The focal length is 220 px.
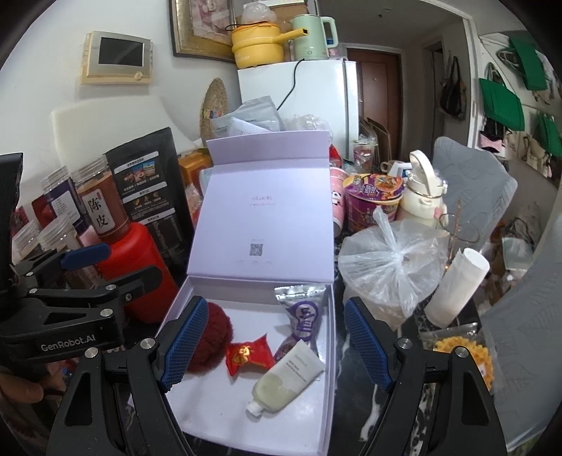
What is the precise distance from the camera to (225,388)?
0.222 metres

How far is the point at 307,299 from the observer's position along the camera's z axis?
0.854ft

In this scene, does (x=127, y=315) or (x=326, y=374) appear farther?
(x=127, y=315)

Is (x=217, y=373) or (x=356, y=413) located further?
(x=217, y=373)

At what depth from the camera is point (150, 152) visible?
29.0 centimetres

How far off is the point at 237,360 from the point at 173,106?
0.705 m

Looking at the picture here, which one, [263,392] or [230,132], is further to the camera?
[230,132]

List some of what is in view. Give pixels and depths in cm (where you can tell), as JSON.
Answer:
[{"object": "cream flask", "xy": [422, 189], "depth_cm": 33.1}, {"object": "paper roll", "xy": [457, 288], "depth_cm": 20.6}, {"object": "red sweet packet", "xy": [249, 356], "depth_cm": 22.8}, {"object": "noodle cup", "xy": [372, 196], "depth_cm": 36.8}, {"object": "dark red fluffy scrunchie", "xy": [214, 340], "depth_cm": 24.1}, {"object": "tied clear plastic bag", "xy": [393, 267]}]

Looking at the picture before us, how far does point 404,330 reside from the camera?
10.19 inches

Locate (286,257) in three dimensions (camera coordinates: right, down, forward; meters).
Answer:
(0.013, 0.025, 0.303)

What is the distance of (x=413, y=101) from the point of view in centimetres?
222.5

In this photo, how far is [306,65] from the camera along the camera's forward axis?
66.2 centimetres

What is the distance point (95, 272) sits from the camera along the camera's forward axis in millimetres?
220

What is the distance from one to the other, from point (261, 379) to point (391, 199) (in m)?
0.356

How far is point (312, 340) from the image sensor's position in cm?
23.5

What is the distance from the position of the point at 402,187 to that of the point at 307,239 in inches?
9.20

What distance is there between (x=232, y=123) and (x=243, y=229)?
12.34 inches

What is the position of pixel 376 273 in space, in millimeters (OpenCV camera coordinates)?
(119, 40, 236)
